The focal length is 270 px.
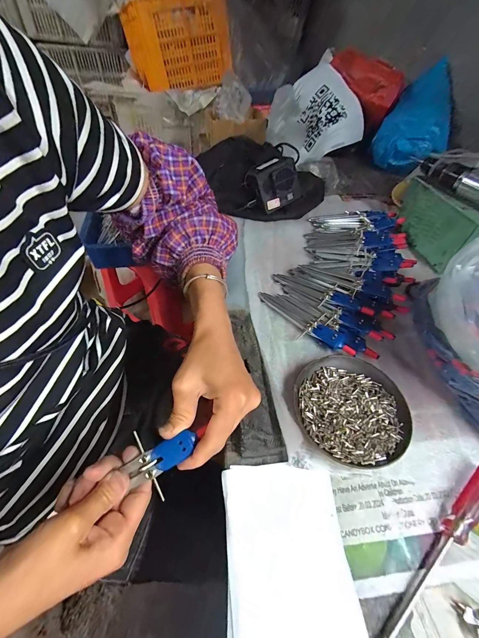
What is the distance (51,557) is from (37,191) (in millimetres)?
245

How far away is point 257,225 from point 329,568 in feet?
1.599

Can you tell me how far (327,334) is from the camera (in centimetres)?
35.0

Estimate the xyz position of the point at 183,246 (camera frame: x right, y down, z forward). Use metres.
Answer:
(-0.064, -0.082, 0.311)

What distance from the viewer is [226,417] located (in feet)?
0.735

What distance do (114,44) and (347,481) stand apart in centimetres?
179.3

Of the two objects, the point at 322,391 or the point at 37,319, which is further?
the point at 322,391

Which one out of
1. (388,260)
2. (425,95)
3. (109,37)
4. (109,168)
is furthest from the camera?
(109,37)

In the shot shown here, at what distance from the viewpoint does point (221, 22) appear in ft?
2.998

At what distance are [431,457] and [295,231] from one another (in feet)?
1.322

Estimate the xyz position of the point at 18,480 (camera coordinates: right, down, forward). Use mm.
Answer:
(-227, 166, 282)

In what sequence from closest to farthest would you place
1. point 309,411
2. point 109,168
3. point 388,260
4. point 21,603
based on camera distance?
point 21,603
point 109,168
point 309,411
point 388,260

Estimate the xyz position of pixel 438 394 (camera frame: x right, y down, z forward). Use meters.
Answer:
(0.238, 0.091, 0.328)

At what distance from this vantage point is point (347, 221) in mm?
532

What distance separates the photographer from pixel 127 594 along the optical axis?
0.657 metres

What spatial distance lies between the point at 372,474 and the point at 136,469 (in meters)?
0.217

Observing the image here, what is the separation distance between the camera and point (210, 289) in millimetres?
288

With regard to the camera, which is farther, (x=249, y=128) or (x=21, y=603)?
(x=249, y=128)

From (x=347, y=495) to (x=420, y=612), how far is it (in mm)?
82

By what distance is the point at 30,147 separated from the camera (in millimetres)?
175

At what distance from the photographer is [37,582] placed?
0.562 feet

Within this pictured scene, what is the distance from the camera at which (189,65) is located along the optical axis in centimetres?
101.8

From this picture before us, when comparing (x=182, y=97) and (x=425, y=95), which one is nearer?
(x=425, y=95)
